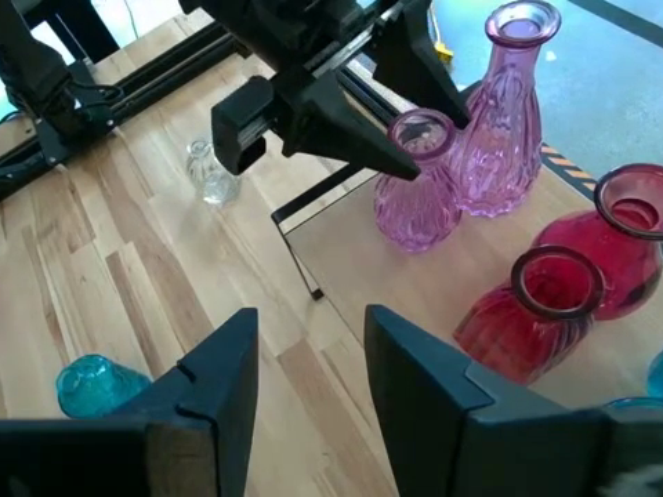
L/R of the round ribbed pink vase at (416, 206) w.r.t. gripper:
right
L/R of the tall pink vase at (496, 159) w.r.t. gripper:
right
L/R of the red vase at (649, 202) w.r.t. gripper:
right
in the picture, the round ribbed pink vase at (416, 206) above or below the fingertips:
above
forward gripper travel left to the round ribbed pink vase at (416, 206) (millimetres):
193
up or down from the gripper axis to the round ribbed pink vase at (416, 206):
down
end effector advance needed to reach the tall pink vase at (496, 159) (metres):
0.201
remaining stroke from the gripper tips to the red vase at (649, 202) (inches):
4.6
